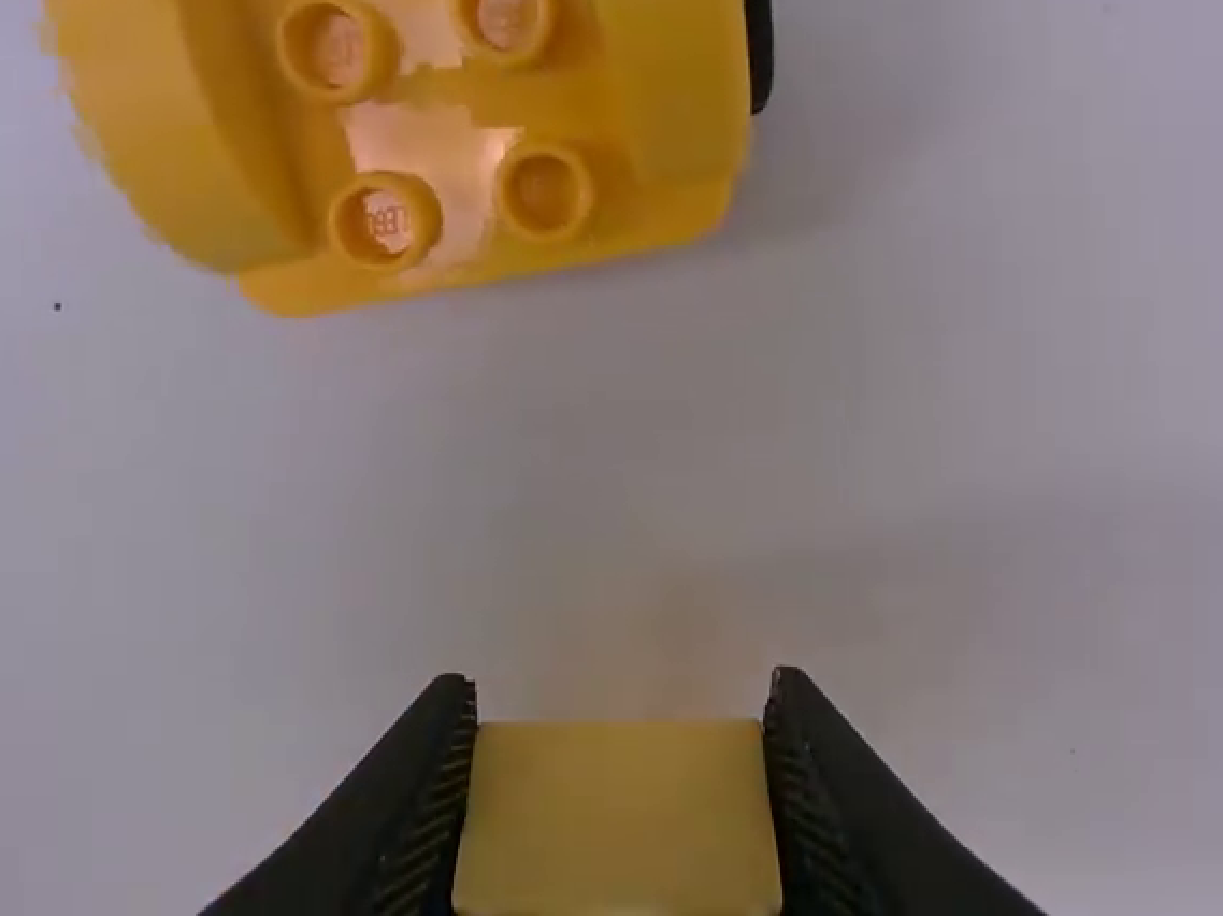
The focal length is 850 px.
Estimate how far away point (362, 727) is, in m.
0.13
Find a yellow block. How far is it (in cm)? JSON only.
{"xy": [620, 822], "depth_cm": 8.2}
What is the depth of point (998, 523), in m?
0.11
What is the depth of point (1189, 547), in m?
0.11
